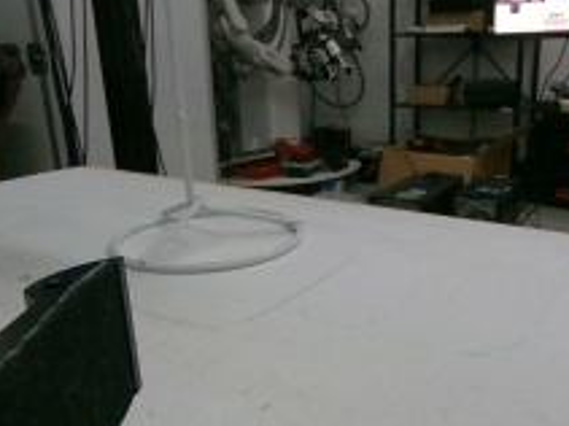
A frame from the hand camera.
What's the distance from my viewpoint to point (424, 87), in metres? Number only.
2.889
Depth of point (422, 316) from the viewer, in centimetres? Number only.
29.6
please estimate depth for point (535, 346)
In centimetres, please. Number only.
25.7
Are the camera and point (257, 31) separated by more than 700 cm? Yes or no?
No.
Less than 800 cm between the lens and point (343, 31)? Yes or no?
Yes.
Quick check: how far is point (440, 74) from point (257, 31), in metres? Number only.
0.993
